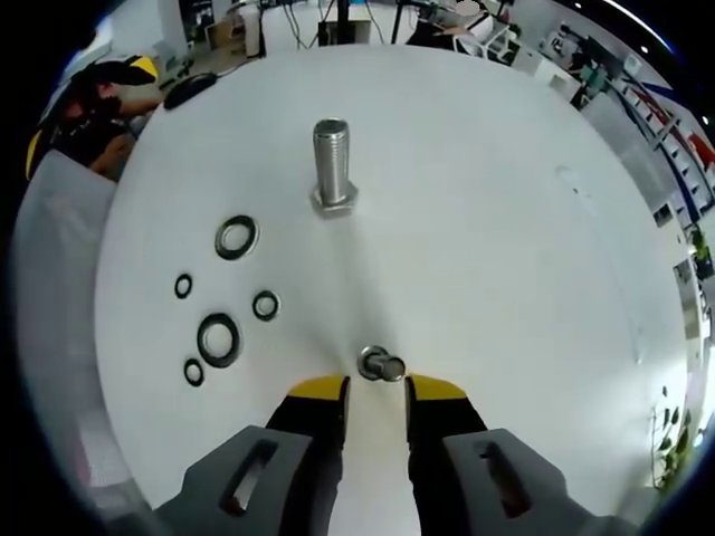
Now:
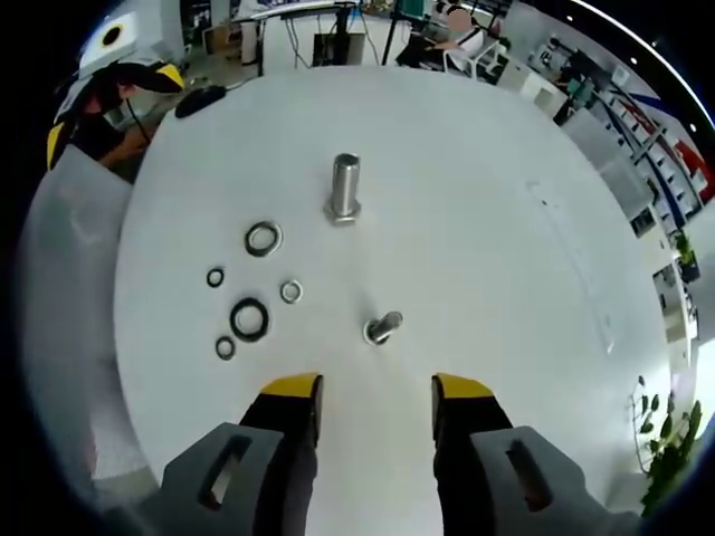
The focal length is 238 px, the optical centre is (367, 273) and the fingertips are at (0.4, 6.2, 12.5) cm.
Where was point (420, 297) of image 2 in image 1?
[424, 300]
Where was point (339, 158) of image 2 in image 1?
[319, 125]
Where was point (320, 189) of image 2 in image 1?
[307, 175]
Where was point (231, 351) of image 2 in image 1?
[200, 377]
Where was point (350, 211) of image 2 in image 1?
[342, 198]
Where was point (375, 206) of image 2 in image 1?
[374, 194]
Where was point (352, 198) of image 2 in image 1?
[344, 180]
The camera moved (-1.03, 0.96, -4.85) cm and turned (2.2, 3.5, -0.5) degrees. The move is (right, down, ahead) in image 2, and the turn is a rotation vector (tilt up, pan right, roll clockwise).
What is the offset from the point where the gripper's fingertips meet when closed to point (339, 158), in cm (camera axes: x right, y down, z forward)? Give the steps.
Match in image 1: (319, 125)
Lens distortion: large, but it has little effect on this depth
Without the rotation = (319, 125) rotated by (-2.2, -3.5, 0.5) degrees = (306, 135)
Disparity in x = 306 - 339 = -33 px
Pixels from centre = 306 - 367 = -61 px
Depth = (focal length * move right - pixels from centre * move ahead) / disparity = (238 * (-1.03) - (-61) * (-4.85)) / (-33) = (-245.14 - 295.85) / (-33) = -540.99 / (-33) = 16.4 cm
Right of the camera ≈ -2.1 cm
Down from the camera ≈ -8.7 cm
From the fingertips = (right, down, depth) - fingertips = (-2.1, -8.7, 16.4) - (0.4, 6.2, 12.5) = (-2.5, -14.9, 3.9) cm
Between the fingers? no
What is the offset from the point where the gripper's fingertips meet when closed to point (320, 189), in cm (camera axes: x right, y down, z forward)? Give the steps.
Match in image 1: (307, 175)
Lens distortion: small
Without the rotation = (307, 175) rotated by (-2.2, -3.5, 0.5) degrees = (293, 183)
Disparity in x = 293 - 320 = -27 px
Pixels from centre = 293 - 367 = -74 px
Depth = (focal length * move right - pixels from centre * move ahead) / disparity = (238 * (-1.03) - (-74) * (-4.85)) / (-27) = (-245.14 - 358.9) / (-27) = -604.04 / (-27) = 22.4 cm
Right of the camera ≈ -4.7 cm
Down from the camera ≈ -8.4 cm
From the fingertips = (right, down, depth) - fingertips = (-4.7, -8.4, 22.4) - (0.4, 6.2, 12.5) = (-5.1, -14.6, 9.9) cm
Between the fingers? no
